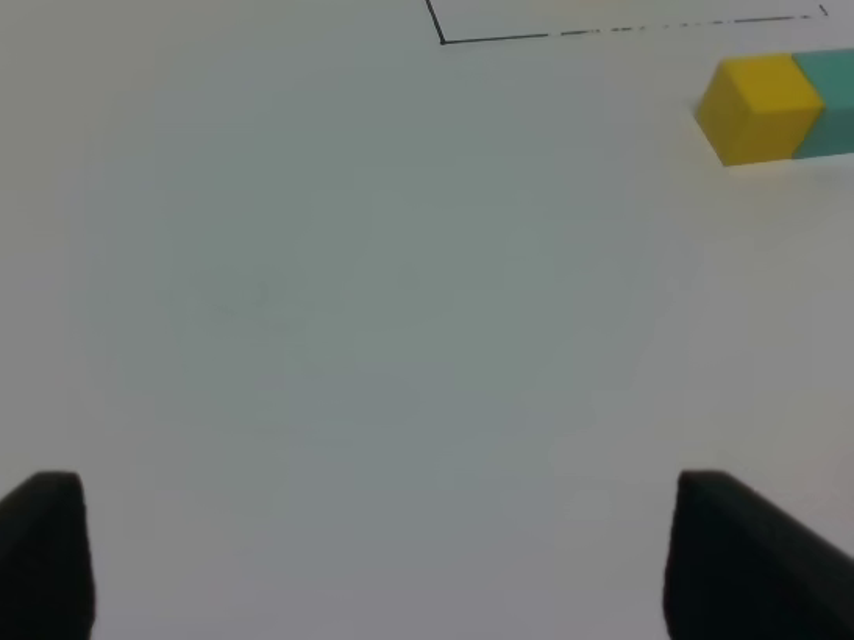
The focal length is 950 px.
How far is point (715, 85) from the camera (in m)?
0.481
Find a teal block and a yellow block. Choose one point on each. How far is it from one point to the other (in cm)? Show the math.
Teal block: at (828, 71), depth ≈ 46.7 cm
Yellow block: at (757, 110), depth ≈ 45.4 cm
Gap in the image plane ≈ 4.5 cm
Depth gap = 46.7 - 45.4 = 1.3 cm
Total distance = √(gap in the image plane² + depth gap²) = √(4.5² + 1.3²) = 4.7 cm
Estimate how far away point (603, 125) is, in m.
0.484
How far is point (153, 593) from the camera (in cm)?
33.1
